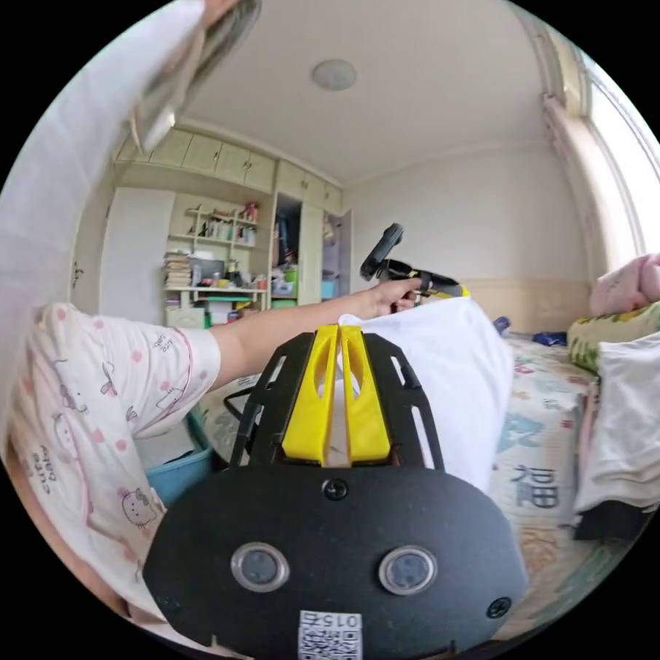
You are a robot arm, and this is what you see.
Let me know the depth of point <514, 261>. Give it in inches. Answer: About 85.7 inches from the camera.
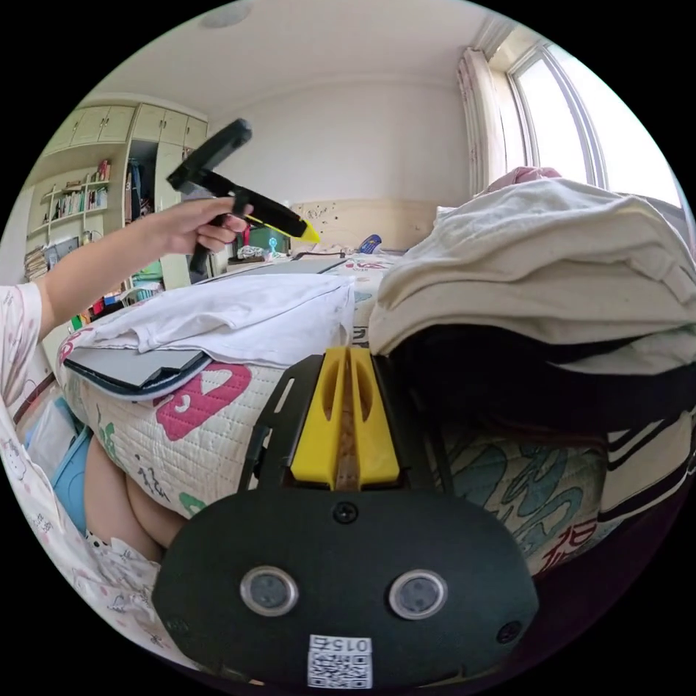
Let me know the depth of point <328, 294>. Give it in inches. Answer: About 20.7 inches from the camera.
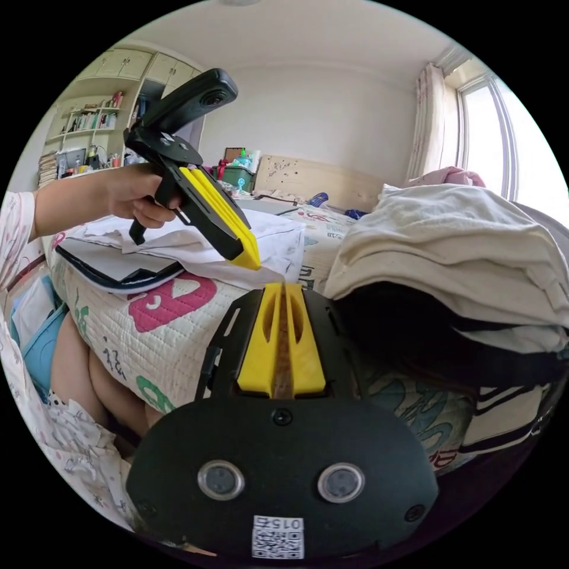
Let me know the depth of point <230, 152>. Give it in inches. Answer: About 102.9 inches from the camera.
